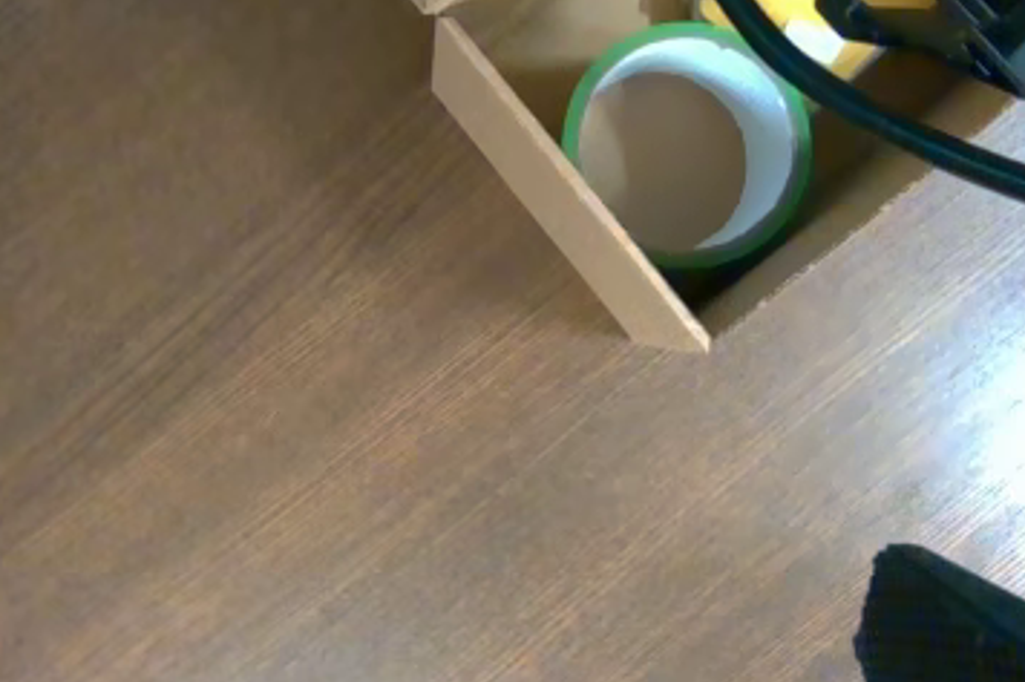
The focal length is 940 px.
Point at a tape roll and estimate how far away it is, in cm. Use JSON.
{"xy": [683, 119], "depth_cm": 38.8}
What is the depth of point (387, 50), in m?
0.392
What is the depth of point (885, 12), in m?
0.243
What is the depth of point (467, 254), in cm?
38.7
